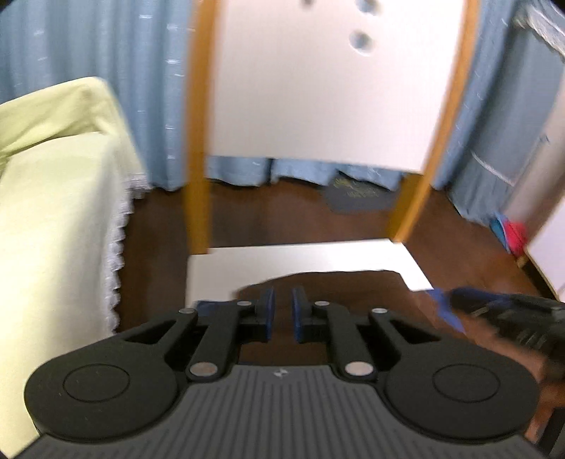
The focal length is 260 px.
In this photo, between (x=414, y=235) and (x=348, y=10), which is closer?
(x=348, y=10)

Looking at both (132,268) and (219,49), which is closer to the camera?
(219,49)

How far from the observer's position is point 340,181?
4.612ft

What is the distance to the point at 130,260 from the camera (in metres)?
0.845

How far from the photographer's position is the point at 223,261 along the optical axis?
0.382 m

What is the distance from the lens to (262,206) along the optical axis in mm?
1163

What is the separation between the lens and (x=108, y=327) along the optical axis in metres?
0.450

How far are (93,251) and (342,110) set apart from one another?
0.556m

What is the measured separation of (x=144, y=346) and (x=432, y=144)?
1.429ft

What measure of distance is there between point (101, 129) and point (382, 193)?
4.552 feet

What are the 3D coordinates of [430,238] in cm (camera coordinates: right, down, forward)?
(76.0, 4.7, 120.2)

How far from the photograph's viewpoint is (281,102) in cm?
27.9

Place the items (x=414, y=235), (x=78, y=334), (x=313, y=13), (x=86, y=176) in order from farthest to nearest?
(x=414, y=235) → (x=86, y=176) → (x=78, y=334) → (x=313, y=13)

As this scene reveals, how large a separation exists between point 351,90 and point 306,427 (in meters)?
0.331

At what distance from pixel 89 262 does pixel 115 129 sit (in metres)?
0.480

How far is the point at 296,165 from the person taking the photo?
1248 millimetres

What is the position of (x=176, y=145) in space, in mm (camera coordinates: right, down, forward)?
(-448, -347, 978)

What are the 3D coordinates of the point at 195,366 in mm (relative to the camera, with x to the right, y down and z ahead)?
(-23, 36, 59)

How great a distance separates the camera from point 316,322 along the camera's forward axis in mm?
92

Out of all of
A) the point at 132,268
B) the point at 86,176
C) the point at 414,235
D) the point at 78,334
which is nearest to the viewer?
the point at 78,334

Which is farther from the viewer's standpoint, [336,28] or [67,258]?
[67,258]

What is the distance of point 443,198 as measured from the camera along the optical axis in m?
1.536

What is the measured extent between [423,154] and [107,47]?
104.0 centimetres
